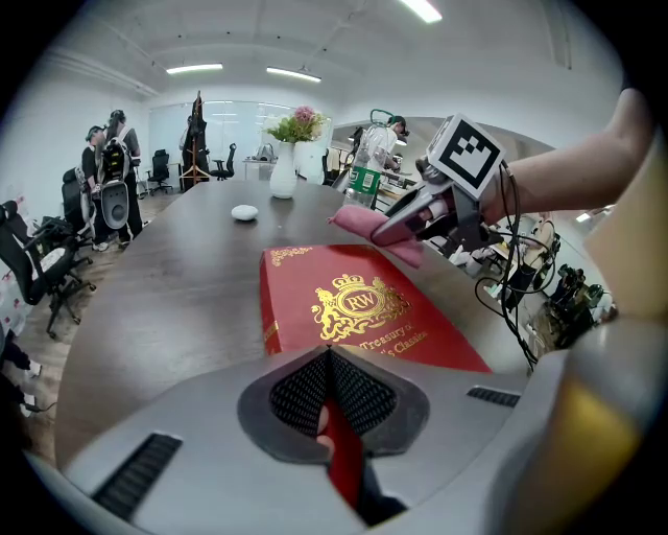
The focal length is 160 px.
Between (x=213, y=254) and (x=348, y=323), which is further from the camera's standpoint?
(x=213, y=254)

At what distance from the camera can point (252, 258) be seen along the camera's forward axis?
0.797 ft

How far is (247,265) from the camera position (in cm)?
22.7

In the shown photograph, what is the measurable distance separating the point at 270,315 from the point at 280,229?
0.869ft

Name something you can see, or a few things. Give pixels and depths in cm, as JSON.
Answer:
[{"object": "cloth", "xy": [359, 219], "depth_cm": 21.3}, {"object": "book", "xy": [359, 312], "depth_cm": 14.2}]

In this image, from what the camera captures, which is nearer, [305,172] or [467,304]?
[467,304]

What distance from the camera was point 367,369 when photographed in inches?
2.89

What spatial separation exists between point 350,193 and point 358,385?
1.548ft

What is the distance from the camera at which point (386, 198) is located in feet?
5.461

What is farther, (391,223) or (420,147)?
(420,147)

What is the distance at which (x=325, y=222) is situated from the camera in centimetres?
43.6

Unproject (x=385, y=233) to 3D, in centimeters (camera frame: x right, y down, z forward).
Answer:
(7.4, -4.6, 20.4)

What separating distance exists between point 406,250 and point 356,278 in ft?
0.306

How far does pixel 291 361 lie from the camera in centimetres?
8.2

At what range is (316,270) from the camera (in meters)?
0.176

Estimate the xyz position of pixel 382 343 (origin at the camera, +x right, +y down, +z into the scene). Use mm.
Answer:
(43, 64, 121)

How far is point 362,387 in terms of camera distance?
0.071 metres

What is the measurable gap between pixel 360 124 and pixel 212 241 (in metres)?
4.841
